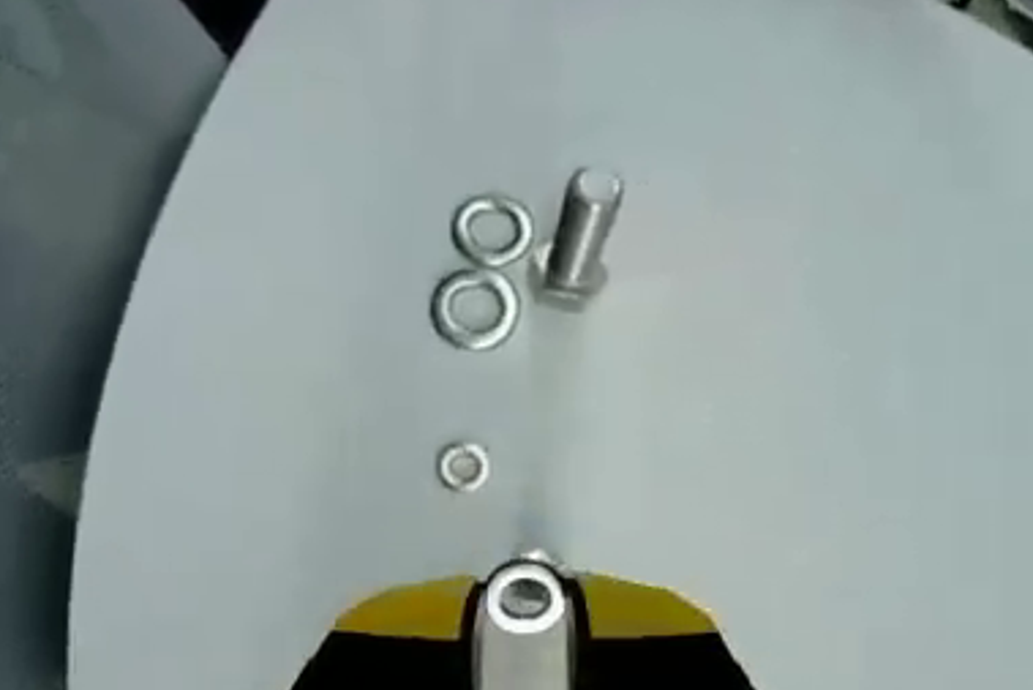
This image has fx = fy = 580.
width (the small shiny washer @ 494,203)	4 cm.
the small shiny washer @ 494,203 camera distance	26 cm.
